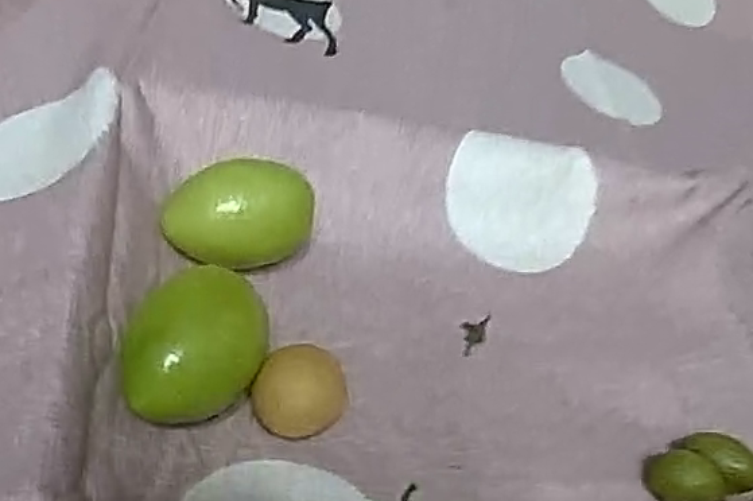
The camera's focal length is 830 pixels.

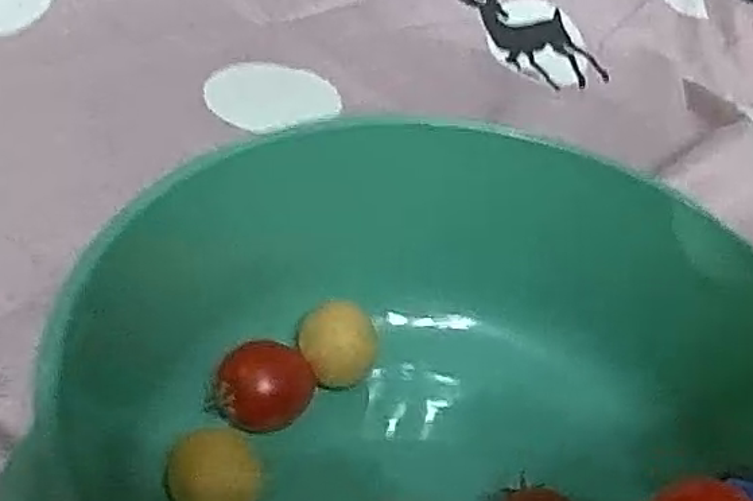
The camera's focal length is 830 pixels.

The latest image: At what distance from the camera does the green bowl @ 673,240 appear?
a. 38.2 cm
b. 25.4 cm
b

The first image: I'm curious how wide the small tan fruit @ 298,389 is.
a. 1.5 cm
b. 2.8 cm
b

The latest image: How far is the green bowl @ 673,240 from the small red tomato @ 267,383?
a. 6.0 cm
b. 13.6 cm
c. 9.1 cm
b

